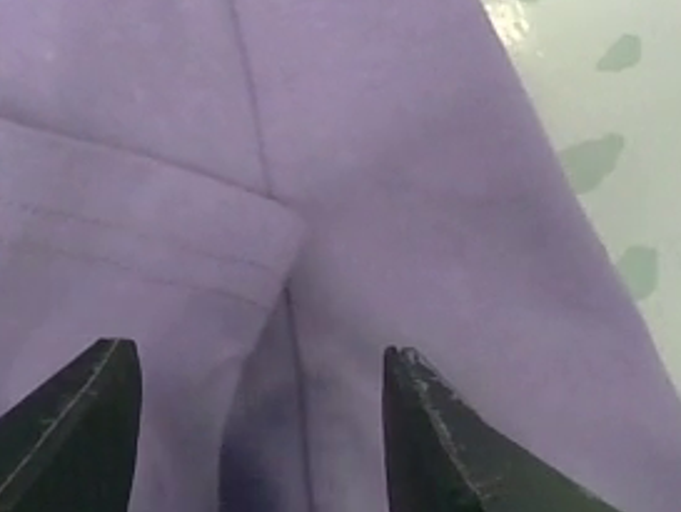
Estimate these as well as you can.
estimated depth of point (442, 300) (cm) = 18
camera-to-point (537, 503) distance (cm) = 9
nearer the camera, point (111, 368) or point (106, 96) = point (111, 368)
